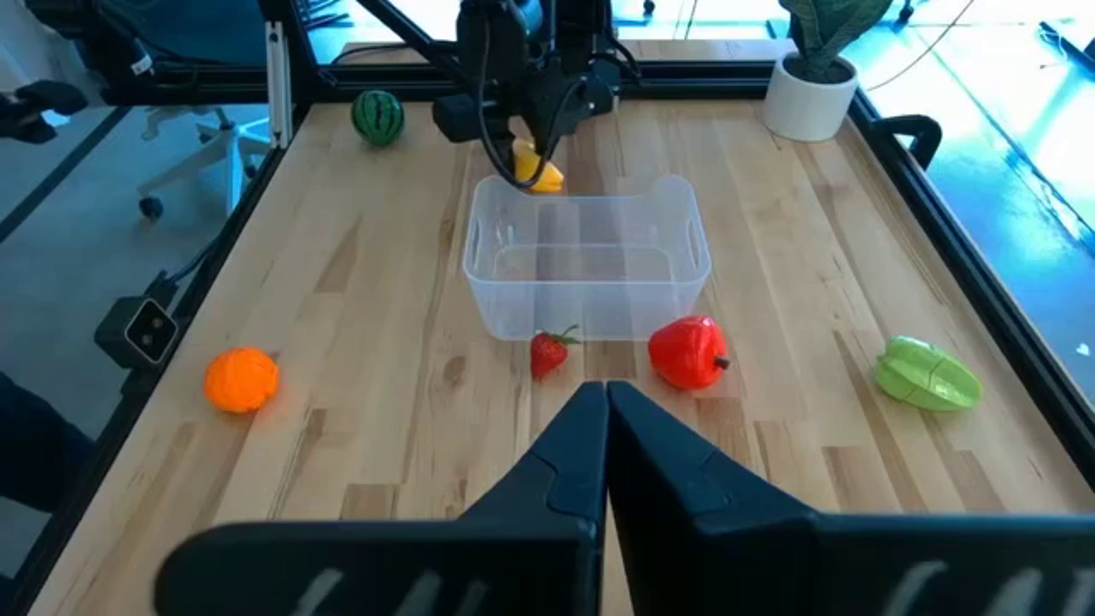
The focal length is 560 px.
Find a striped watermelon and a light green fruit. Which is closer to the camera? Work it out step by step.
Striped watermelon: at (373, 110), depth ≈ 64.9 cm
Light green fruit: at (921, 375), depth ≈ 43.8 cm
Depths: 43.8 < 64.9
Answer: light green fruit
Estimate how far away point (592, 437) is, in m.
0.080
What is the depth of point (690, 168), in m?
0.655
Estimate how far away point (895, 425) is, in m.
0.442
